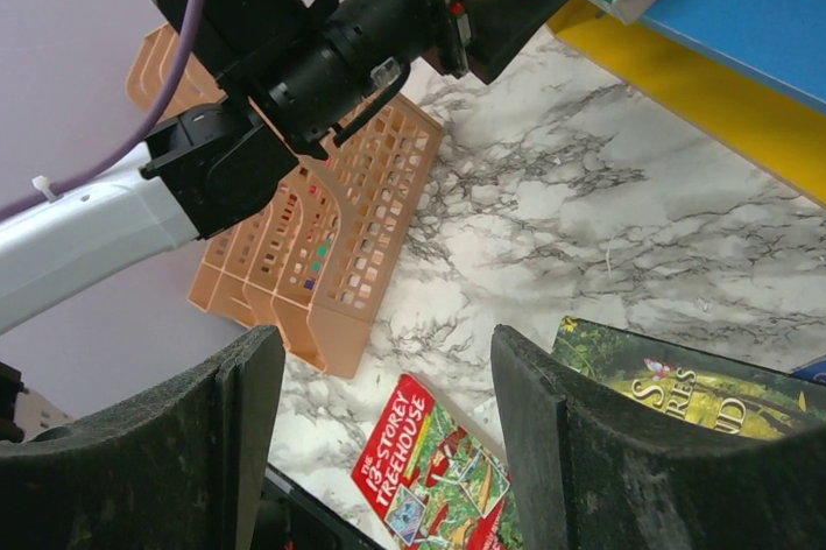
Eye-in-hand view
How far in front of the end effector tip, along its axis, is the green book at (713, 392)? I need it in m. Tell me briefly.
To be level with the green book at (713, 392), the gripper must still advance 0.033 meters.
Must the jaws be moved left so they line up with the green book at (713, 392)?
no
